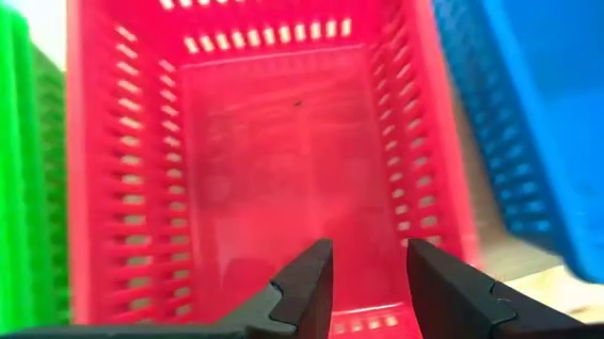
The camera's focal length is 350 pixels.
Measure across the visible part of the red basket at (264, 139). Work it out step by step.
Physical span ≈ 11.8 cm
Opposite edges: (69, 190), (466, 190)
Apparent span = 466 − 69 = 397 px
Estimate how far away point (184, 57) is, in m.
0.160
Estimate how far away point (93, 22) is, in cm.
11.1
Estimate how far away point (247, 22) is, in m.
0.149
